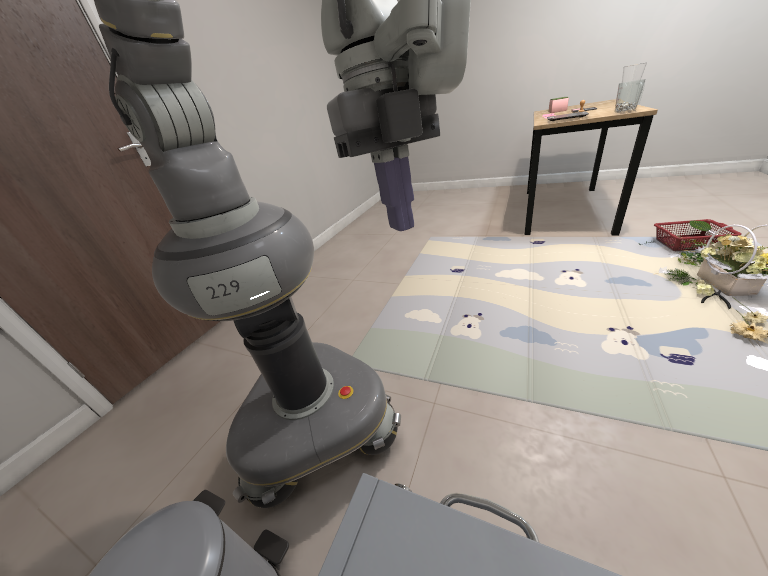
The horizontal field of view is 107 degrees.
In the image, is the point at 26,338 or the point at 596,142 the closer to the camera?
the point at 26,338

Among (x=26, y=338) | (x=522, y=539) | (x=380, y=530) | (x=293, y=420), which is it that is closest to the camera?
(x=522, y=539)

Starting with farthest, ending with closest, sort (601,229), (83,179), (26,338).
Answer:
(601,229) → (83,179) → (26,338)

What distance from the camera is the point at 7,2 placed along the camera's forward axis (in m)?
1.00

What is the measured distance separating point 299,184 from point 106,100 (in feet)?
4.05

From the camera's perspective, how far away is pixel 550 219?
235.7 cm

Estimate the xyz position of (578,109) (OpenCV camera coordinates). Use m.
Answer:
(1.388, -1.274, 2.048)

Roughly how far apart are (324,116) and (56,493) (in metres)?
2.85

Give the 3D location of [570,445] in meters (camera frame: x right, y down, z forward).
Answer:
(0.586, 0.495, 0.902)

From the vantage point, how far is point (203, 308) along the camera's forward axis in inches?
21.21

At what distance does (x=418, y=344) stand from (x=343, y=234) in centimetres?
176.9

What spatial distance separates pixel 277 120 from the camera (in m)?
2.11

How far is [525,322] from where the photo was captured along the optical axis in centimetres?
138.7

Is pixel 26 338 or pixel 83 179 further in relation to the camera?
pixel 83 179

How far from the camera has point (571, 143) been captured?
9.560 feet

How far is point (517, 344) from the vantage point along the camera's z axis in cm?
127.8

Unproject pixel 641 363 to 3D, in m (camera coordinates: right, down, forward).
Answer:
(0.987, 0.289, 1.100)

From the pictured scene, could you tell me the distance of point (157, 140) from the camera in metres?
0.46

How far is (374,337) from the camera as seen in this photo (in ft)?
4.83

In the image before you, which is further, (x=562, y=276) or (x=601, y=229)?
(x=601, y=229)

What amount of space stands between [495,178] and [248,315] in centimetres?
344.6

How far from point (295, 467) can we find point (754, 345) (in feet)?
5.54

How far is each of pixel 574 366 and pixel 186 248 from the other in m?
1.33
